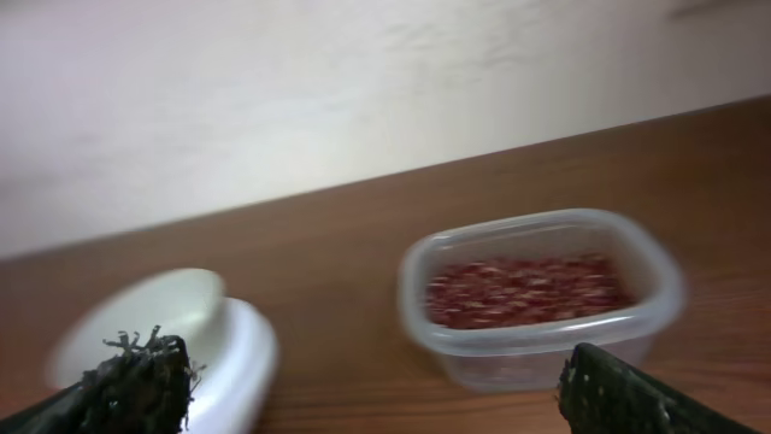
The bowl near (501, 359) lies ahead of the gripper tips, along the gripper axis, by 10 cm.
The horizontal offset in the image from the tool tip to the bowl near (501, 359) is 7 cm right.
